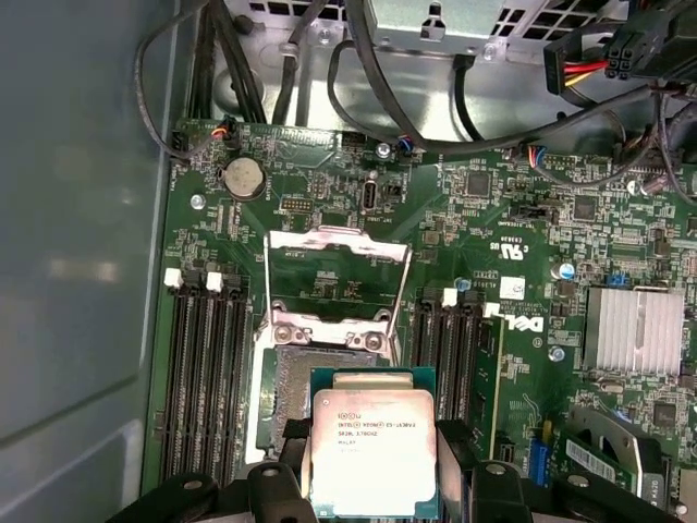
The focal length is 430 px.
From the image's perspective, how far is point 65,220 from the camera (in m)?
0.15

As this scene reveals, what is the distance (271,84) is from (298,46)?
26 millimetres

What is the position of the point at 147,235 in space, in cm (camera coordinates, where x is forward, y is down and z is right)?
(21.3, -1.5, -10.0)

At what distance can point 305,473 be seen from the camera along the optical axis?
0.400 ft

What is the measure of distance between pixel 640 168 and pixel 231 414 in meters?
0.25

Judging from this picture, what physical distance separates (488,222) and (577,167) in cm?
5.7

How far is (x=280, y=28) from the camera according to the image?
24.4 cm

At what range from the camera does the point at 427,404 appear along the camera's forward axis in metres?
0.15

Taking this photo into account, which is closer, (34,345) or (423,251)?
(34,345)

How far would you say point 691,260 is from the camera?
0.748 feet

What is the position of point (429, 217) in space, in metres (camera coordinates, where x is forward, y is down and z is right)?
(0.227, -0.026, 0.043)

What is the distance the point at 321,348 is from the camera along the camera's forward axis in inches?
8.72

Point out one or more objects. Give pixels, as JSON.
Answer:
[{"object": "cpu cover", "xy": [338, 236]}]

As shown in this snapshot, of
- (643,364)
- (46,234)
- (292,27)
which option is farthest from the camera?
(292,27)

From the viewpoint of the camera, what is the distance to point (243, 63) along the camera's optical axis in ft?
0.77

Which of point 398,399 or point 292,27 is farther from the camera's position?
point 292,27

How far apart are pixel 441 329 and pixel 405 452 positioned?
0.09 meters

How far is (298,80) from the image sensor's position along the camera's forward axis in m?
0.24
